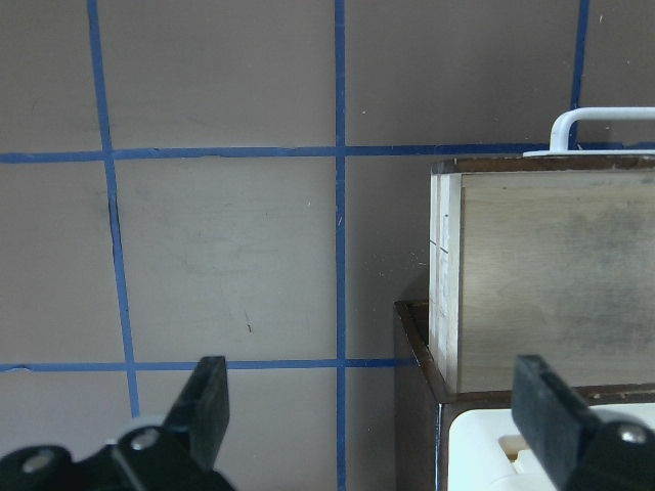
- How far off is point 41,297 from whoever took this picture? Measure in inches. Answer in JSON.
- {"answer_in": 20.4}
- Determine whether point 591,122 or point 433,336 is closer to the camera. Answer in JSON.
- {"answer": "point 433,336"}
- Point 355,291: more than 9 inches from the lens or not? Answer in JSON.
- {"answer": true}
